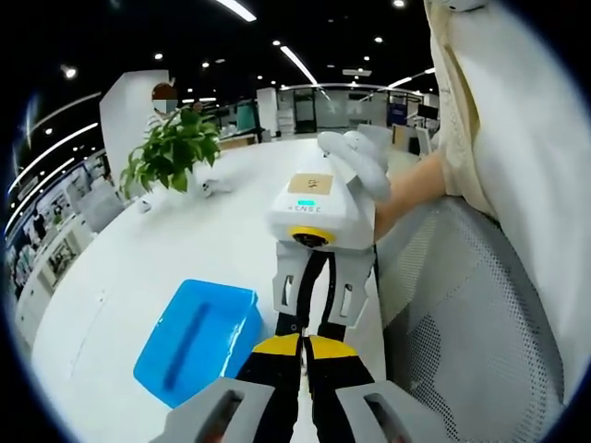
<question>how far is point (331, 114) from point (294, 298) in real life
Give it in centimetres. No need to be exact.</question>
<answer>roughly 559 cm</answer>
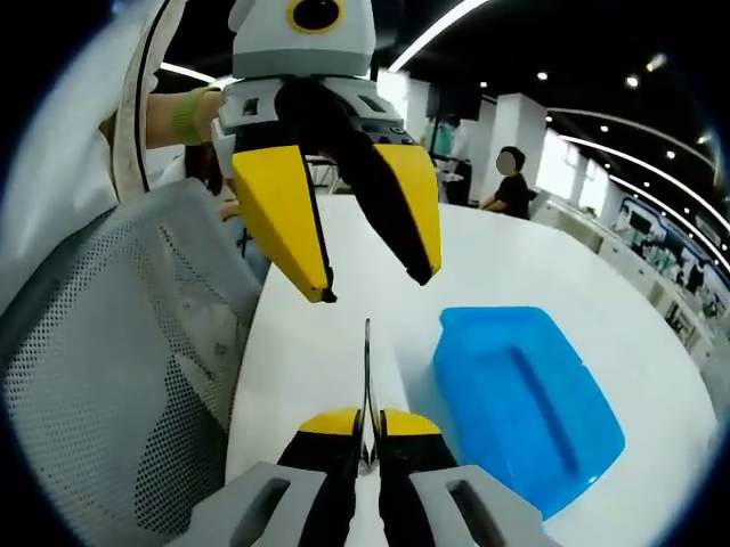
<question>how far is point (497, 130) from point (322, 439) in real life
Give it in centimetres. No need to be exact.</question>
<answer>roughly 438 cm</answer>
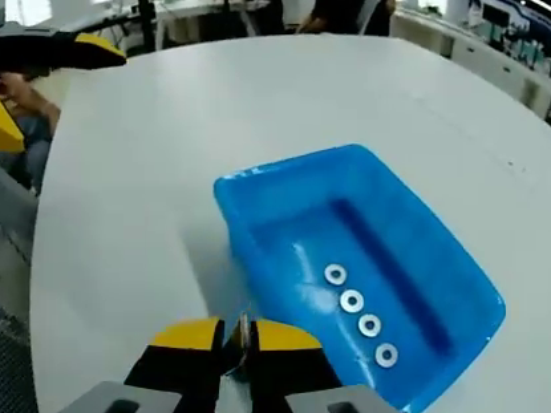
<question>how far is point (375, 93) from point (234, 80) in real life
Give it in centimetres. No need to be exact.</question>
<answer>roughly 24 cm</answer>
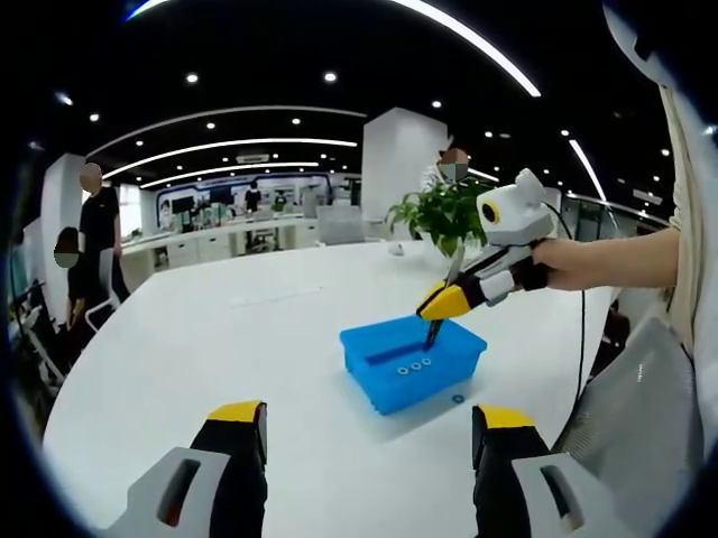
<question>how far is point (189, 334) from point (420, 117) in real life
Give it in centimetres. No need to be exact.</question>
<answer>roughly 358 cm</answer>
